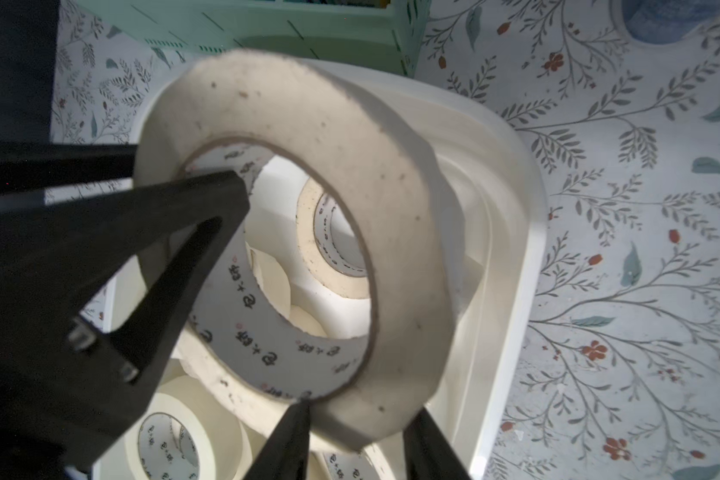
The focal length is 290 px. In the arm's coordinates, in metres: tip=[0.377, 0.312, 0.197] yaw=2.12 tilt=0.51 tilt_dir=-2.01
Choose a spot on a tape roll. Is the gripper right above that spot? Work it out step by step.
Tape roll: pixel (183, 450)
Spot straight below the gripper: (361, 420)
Gap right in the image ≈ -0.243 m
Gap up in the image ≈ -0.156 m
Image right, in the arm's axes = (cos(yaw), sin(yaw)) = (cos(2.12), sin(2.12)) = (-0.522, 0.853)
Image up, in the arm's axes = (-sin(yaw), cos(yaw)) = (-0.853, -0.522)
Move = gap right · image right + gap up · image up = -0.243 · (-0.522, 0.853) + (-0.156) · (-0.853, -0.522) = (0.260, -0.126) m
New position = tip + move = (0.377, 0.312) + (0.260, -0.126) = (0.637, 0.186) m
Length of the move = √(0.260² + (-0.126)²) = 0.289 m
Lined up (within 0.02 m)? 0.289 ≥ 0.02, so no
